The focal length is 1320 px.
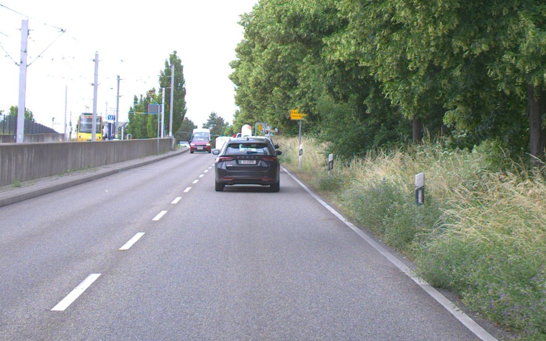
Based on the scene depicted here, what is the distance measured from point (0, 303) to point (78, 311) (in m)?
0.92

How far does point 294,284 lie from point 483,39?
213 inches

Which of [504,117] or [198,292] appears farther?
[504,117]

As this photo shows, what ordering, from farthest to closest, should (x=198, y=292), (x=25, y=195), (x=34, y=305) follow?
(x=25, y=195) → (x=198, y=292) → (x=34, y=305)

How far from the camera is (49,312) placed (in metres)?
11.3

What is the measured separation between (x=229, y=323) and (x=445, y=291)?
324cm

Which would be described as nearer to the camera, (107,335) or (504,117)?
(107,335)

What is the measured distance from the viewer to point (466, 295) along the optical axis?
12405 mm

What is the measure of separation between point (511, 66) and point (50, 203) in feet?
47.3

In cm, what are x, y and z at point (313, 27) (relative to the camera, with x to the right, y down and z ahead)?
(104, -363, 3366)

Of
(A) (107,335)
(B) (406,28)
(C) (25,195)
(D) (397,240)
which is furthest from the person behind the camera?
(C) (25,195)

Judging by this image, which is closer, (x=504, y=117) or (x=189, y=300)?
(x=189, y=300)

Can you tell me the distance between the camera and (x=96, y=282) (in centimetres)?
1354

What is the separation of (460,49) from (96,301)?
25.1ft

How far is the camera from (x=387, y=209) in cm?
1966

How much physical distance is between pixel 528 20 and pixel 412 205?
469 cm

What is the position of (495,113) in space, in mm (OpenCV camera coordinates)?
(3560, -902, 21079)

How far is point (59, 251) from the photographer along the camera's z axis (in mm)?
17110

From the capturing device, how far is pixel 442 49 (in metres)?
18.0

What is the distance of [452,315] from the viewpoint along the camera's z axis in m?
11.2

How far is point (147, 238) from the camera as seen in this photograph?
63.7 feet

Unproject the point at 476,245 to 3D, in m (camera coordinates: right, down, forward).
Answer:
(1.86, 0.68, 12.07)

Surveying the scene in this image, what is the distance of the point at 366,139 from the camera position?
4312 cm
